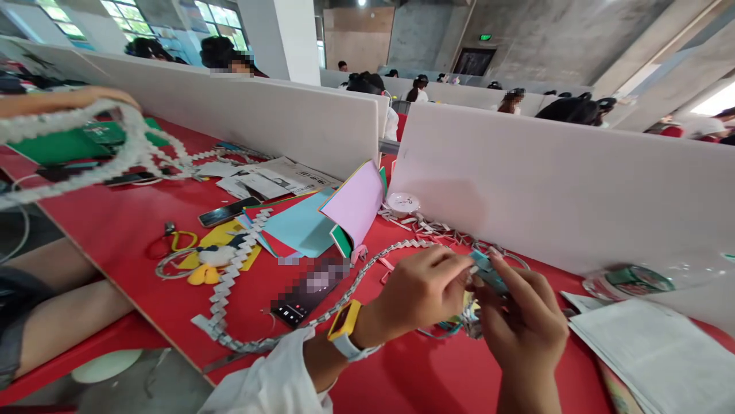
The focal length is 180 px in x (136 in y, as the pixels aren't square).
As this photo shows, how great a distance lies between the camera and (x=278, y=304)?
1.131 ft

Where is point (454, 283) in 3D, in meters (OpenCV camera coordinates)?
(0.084, 0.100, 0.182)

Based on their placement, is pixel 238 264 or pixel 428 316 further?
pixel 238 264

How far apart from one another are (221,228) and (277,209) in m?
0.155

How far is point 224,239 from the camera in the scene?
0.480 m

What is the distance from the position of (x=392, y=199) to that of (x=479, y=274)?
35.8 centimetres

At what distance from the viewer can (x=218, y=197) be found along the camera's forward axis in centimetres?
60.6

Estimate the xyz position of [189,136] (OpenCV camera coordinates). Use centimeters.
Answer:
(-98.1, -51.0, 97.0)

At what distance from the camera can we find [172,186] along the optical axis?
647 mm

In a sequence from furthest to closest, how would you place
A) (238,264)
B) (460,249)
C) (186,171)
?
1. (186,171)
2. (460,249)
3. (238,264)

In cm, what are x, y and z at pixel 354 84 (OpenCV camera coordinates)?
(-8.2, -78.6, 86.2)

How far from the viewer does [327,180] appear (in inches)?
28.30

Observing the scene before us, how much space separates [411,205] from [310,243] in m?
0.311

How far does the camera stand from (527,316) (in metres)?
0.154

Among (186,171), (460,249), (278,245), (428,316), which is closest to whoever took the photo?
(428,316)

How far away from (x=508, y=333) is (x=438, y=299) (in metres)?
0.075

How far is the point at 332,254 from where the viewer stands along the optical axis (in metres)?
0.450

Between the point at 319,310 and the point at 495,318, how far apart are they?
0.308 meters

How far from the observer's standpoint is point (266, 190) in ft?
1.958

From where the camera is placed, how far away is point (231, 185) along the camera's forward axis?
2.120 ft

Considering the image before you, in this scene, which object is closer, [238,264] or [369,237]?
[238,264]

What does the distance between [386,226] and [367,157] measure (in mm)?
284

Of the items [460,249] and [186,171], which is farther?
[186,171]
